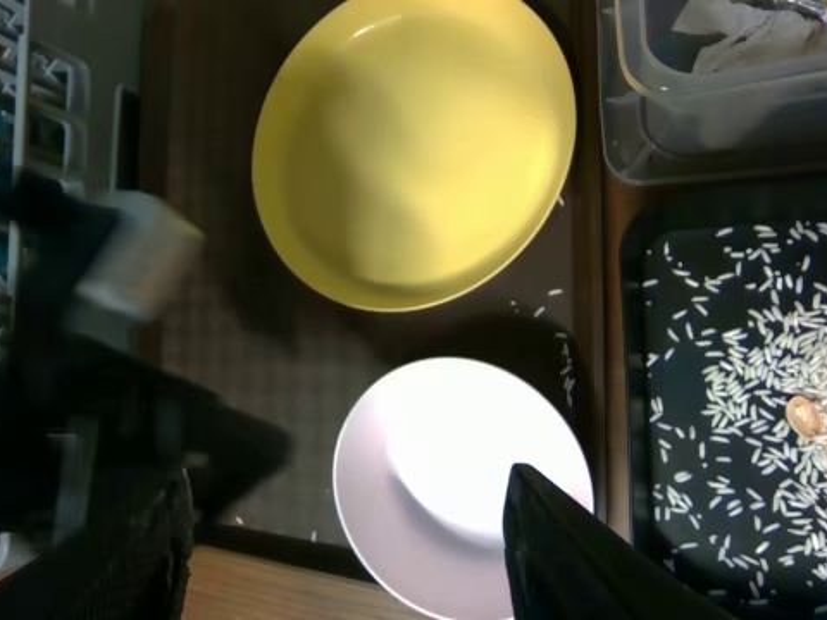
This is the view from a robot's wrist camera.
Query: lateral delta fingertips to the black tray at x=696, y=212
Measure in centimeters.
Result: 16.3 right
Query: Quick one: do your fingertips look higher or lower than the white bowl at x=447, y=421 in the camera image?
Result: lower
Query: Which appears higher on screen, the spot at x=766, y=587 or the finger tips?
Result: the finger tips
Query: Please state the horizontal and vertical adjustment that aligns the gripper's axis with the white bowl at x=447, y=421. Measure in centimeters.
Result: 5.5 right, then 10.8 down
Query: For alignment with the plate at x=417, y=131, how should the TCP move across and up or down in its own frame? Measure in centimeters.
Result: 4.2 right, then 3.0 up
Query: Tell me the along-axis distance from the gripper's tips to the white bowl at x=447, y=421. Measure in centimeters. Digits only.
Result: 17.5
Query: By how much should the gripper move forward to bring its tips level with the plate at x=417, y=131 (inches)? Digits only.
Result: 10.3
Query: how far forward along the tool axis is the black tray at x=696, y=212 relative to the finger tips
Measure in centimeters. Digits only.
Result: 18.1
